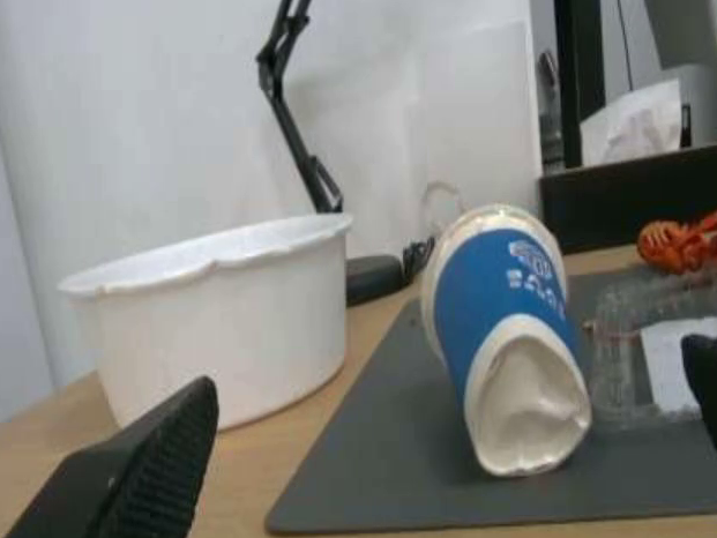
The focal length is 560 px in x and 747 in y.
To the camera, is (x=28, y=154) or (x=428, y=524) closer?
(x=428, y=524)

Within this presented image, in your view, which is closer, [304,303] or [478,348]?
[478,348]

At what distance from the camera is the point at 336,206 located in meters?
0.746

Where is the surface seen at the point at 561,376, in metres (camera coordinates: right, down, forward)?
(0.094, 0.037, 0.250)

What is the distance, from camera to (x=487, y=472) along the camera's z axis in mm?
274

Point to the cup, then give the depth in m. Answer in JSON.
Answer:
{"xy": [510, 343], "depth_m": 0.248}

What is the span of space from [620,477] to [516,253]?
103 mm

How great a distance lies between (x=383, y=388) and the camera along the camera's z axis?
416mm

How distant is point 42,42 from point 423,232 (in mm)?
714

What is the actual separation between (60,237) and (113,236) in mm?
117

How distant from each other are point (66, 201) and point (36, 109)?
12.9cm

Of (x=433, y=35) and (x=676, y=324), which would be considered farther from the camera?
(x=433, y=35)

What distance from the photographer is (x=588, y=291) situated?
0.526 meters

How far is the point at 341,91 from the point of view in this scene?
34.79 inches

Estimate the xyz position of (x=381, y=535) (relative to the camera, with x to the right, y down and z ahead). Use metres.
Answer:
(0.011, 0.092, 0.252)

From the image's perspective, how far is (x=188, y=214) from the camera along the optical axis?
3.250 feet

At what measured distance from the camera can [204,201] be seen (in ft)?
3.206

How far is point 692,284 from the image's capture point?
0.415 m
